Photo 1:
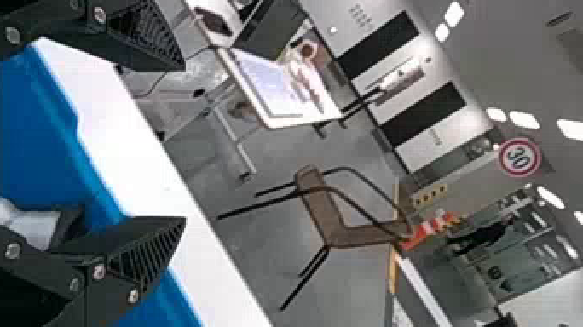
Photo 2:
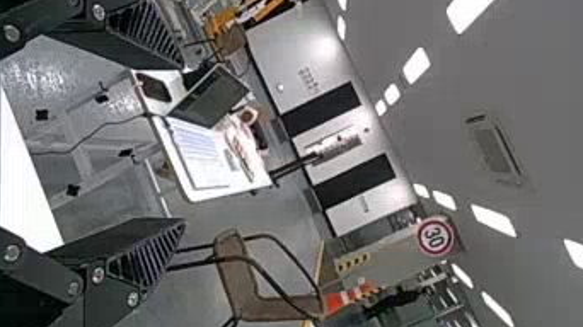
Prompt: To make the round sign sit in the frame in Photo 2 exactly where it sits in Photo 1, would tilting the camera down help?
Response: yes

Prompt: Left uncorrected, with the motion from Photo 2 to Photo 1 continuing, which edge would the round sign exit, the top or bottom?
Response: top

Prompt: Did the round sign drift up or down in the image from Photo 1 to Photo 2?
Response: down

